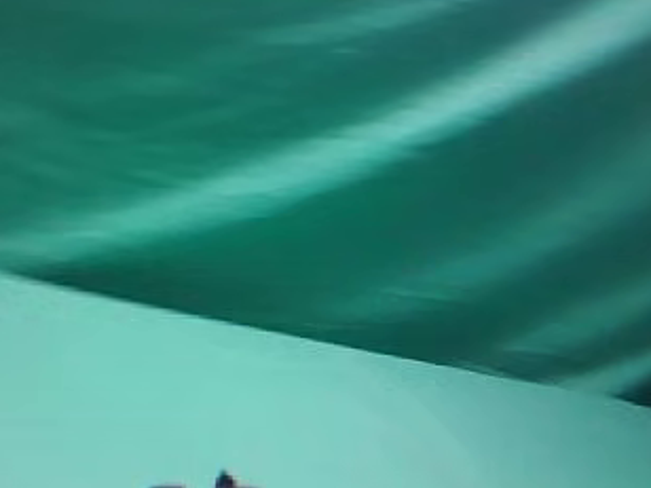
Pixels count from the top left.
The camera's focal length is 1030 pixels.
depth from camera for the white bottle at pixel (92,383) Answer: I don't see a white bottle.
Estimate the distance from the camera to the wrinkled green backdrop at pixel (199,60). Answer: 64.6 centimeters
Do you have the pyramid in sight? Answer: no
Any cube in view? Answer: no
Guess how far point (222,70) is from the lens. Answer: 64.6 centimeters
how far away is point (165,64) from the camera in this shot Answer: 65.2 centimeters
